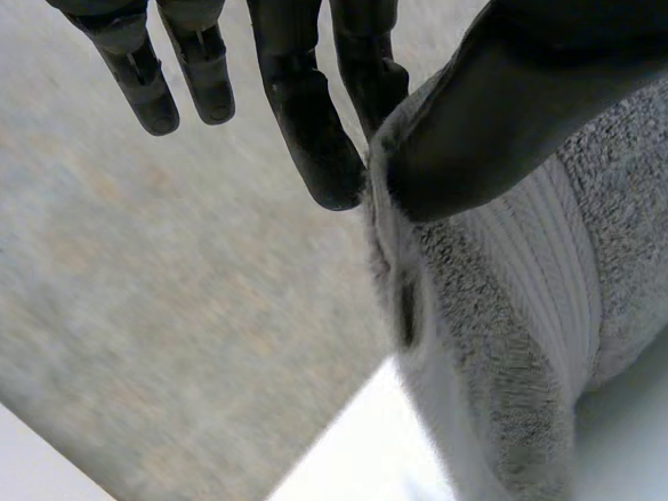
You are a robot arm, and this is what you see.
Input: Along the viewing direction, how far away is point <136, 169> (cm)?
Output: Roughly 60.3 cm.
Input: Estimate the real-world distance between point <346, 302> and point <246, 304>. Answer in cm.
Output: Roughly 14.2 cm.
Input: How much distance separates the camera from point <314, 460> (cm)?
Output: Roughly 58.2 cm.
